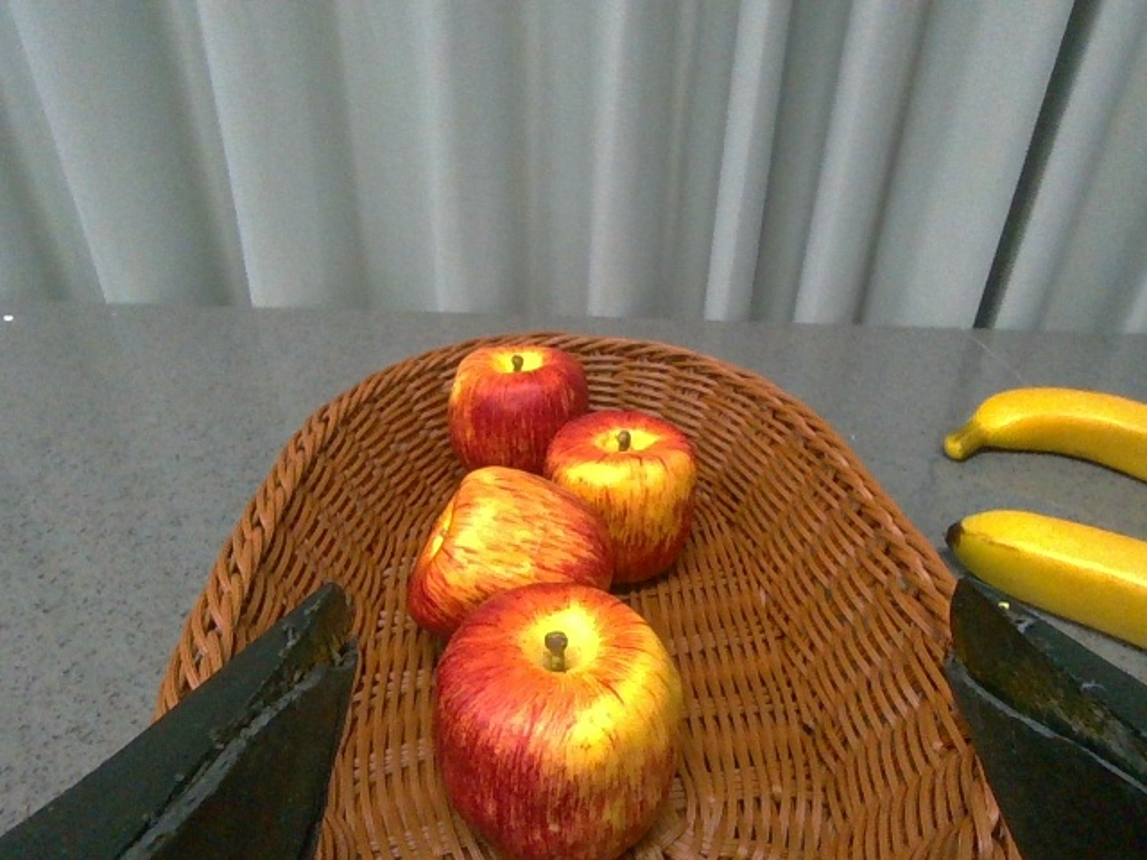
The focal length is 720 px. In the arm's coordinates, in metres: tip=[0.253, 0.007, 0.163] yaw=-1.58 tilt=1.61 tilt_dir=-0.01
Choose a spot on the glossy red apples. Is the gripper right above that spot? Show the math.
Glossy red apples: pixel (554, 717)
Spot straight below the gripper: below the picture
Gap right in the picture ≈ -0.010 m
Gap up in the picture ≈ 0.044 m
Picture right, in the arm's axes = (cos(yaw), sin(yaw)) = (cos(-1.58), sin(-1.58)) = (-0.009, -1.000)
Picture up, in the arm's axes = (-sin(yaw), cos(yaw)) = (1.000, -0.009)
Move = gap right * picture right + gap up * picture up = -0.010 * (-0.009, -1.000) + 0.044 * (1.000, -0.009) = (0.044, 0.010) m
New position = tip + move = (0.253, 0.007) + (0.044, 0.010) = (0.297, 0.017) m
Distance to move = sqrt(0.044^2 + 0.010^2) = 0.045 m
Lined up (within 0.02 m)? 0.045 >= 0.02, so no
